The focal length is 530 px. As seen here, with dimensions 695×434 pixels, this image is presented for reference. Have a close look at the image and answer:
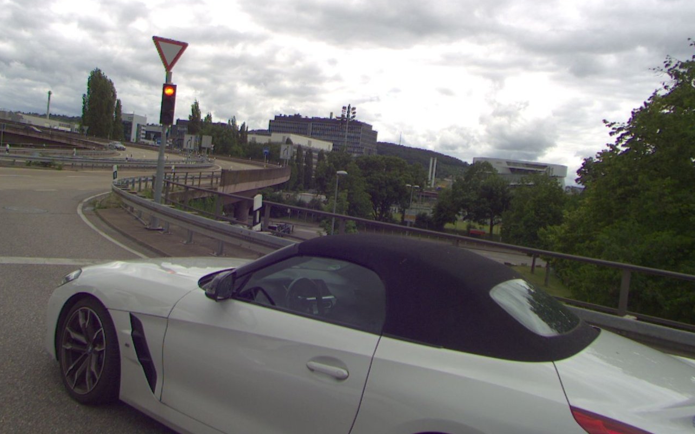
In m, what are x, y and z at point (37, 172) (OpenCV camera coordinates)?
(-18.15, -2.49, 29.95)

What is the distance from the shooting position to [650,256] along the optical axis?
49.3ft

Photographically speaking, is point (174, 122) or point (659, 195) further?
point (659, 195)

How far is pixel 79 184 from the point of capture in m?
26.0

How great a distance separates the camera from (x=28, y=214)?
1248cm

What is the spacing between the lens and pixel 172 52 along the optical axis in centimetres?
1208

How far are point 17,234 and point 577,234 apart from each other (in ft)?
68.1

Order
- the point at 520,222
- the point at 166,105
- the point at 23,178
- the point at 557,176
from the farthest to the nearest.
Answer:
the point at 520,222 > the point at 557,176 > the point at 23,178 > the point at 166,105

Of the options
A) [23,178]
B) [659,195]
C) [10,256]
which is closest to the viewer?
[10,256]

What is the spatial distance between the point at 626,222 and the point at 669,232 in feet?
18.0

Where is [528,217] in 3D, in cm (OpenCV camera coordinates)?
(1725, 1, 5272)

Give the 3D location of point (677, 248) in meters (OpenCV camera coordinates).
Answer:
(9.91, 0.91, 16.88)

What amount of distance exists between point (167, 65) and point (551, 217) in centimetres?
4625

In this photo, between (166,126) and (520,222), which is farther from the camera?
(520,222)

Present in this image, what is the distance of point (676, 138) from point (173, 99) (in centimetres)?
1438

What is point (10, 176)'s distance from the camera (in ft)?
82.6

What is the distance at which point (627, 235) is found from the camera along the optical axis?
1704 centimetres

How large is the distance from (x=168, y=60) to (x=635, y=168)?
1329cm

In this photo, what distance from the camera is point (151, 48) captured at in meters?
11.9

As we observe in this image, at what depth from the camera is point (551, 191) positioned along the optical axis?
53.4m

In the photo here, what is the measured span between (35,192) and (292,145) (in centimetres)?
5484

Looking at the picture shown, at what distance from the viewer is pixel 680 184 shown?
50.8 feet

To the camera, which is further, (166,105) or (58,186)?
(58,186)
